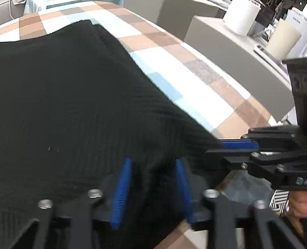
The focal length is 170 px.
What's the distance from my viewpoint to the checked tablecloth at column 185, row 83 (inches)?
About 11.4 in
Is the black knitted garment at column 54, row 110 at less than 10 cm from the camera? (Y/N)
N
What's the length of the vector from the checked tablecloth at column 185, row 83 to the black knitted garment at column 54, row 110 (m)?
About 0.216 m
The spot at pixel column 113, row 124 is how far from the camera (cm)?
About 16.3 cm
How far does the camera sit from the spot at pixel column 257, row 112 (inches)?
About 11.9 in
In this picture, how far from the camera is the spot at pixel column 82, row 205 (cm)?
About 6.7 cm
